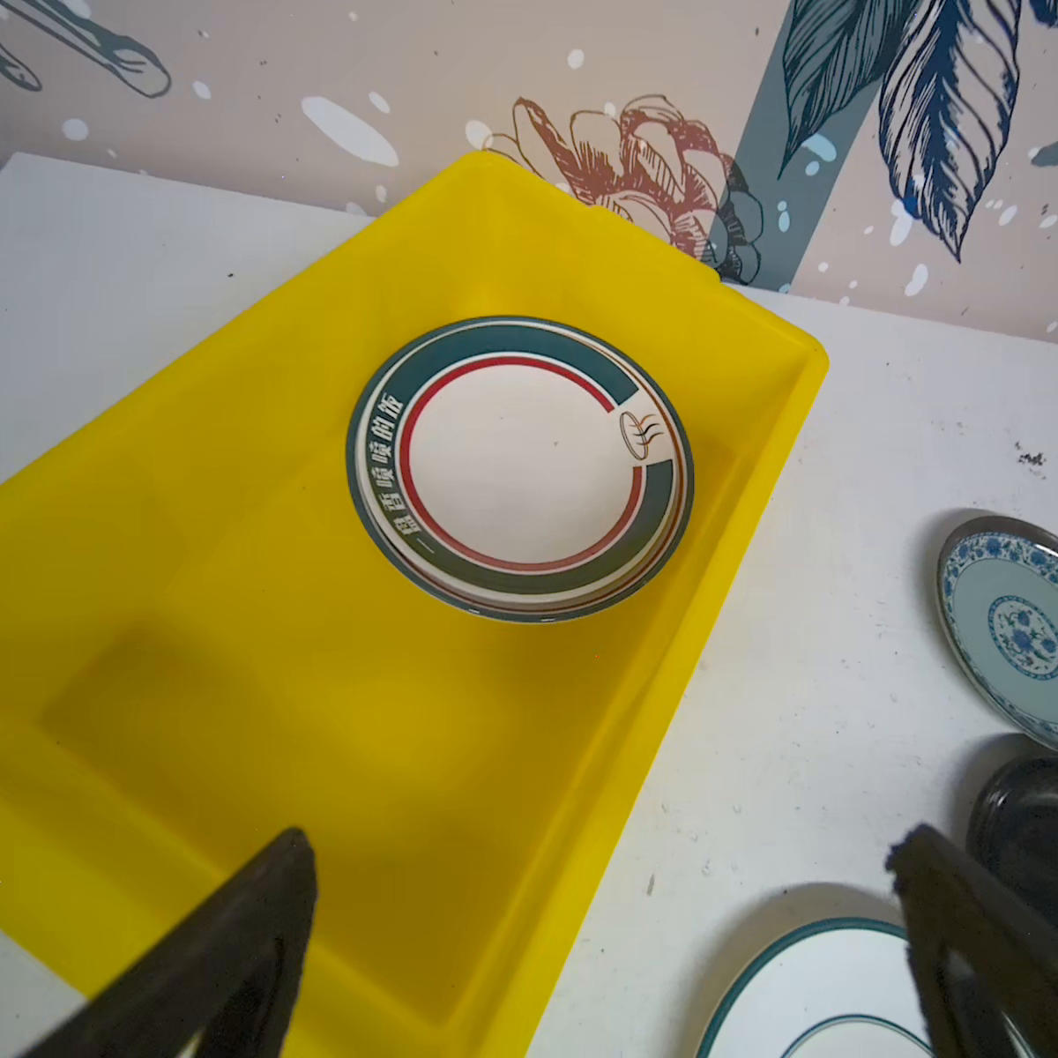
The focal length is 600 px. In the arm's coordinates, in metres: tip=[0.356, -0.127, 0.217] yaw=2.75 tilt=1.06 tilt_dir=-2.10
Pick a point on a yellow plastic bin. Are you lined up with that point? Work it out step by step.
Yellow plastic bin: pixel (273, 698)
Where the gripper would land if it went straight down: (496, 900)
Offset right in the image ≈ -0.111 m
Offset up in the image ≈ 0.075 m
Image right, in the arm's axes = (cos(yaw), sin(yaw)) = (cos(2.75), sin(2.75)) = (-0.924, 0.382)
Image up, in the arm's axes = (-sin(yaw), cos(yaw)) = (-0.382, -0.924)
Move = offset right × image right + offset up × image up = -0.111 × (-0.924, 0.382) + 0.075 × (-0.382, -0.924) = (0.074, -0.112) m
New position = tip + move = (0.356, -0.127) + (0.074, -0.112) = (0.430, -0.239) m
Length of the move = √(0.074² + (-0.112)²) = 0.134 m
Lined up (within 0.02 m)? 0.134 ≥ 0.02, so no
